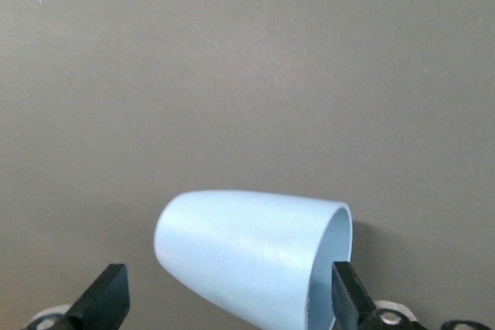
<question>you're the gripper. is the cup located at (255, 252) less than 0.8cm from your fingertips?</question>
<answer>No</answer>
